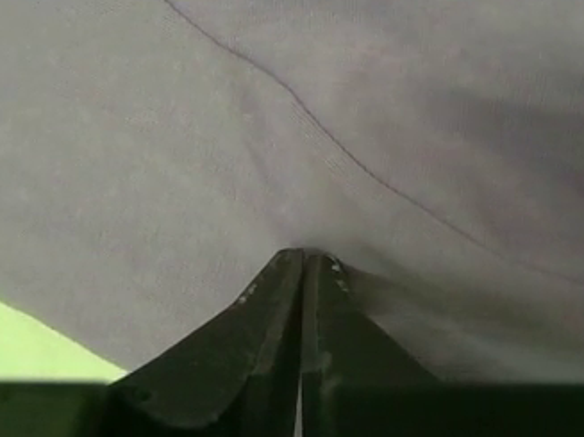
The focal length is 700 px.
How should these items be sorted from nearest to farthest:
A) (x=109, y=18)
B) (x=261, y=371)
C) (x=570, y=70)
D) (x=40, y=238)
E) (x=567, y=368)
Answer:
(x=261, y=371), (x=570, y=70), (x=567, y=368), (x=109, y=18), (x=40, y=238)

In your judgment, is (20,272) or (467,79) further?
(20,272)

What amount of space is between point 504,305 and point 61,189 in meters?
0.109

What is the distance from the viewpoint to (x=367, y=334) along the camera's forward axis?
100 mm

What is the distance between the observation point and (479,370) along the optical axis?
0.142 m

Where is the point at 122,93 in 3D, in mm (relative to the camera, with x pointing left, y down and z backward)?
(38, -28, -160)

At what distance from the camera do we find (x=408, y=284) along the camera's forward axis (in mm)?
141

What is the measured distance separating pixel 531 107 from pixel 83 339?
0.425 ft

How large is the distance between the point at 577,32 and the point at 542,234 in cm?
3.7

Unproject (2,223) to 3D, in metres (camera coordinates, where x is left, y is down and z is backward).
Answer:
(0.076, 0.001, -0.188)

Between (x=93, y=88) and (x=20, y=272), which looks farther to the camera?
(x=20, y=272)

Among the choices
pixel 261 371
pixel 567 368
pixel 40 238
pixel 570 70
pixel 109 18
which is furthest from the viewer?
pixel 40 238

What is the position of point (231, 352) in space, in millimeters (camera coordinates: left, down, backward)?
(8, 18, -95)

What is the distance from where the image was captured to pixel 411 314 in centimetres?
14.5

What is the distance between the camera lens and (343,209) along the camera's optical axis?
5.56 inches

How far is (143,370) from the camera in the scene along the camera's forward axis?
90mm

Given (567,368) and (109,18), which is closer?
(567,368)

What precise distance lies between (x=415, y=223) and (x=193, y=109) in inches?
2.13

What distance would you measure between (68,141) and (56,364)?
6.5 cm

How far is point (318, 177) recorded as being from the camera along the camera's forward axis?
14.2 centimetres

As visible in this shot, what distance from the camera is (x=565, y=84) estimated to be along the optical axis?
0.114m

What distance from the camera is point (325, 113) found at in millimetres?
137

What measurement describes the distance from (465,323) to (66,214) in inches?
3.97
